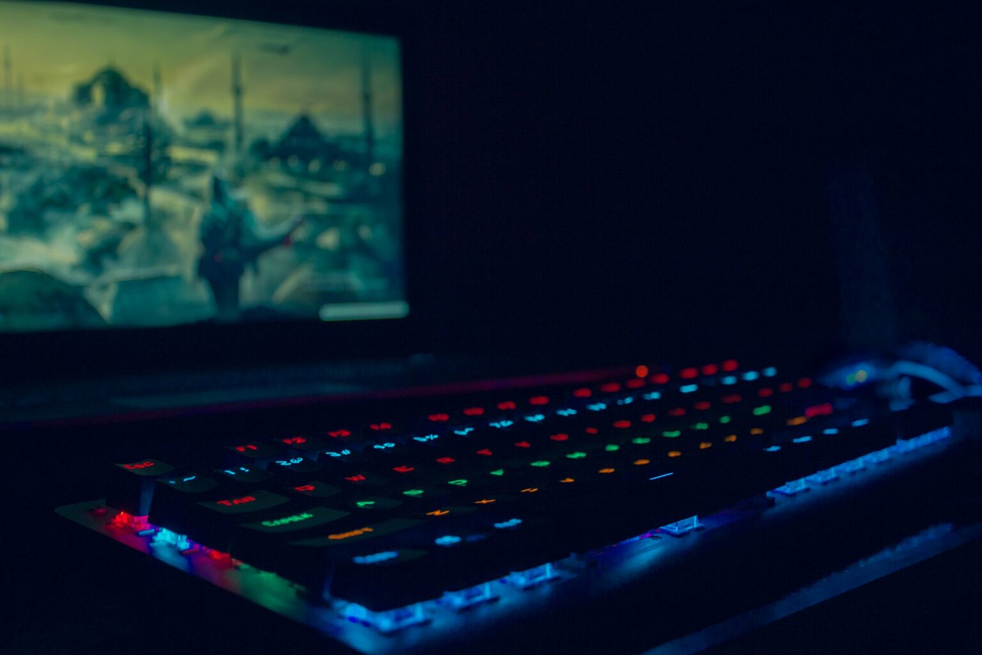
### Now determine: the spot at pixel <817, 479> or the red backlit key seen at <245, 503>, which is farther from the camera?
spot at pixel <817, 479>

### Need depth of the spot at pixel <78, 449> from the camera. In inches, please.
17.6

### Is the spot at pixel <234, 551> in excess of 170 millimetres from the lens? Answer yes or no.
yes

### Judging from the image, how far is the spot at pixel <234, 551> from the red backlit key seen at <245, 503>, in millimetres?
22

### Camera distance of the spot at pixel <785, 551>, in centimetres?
36.7

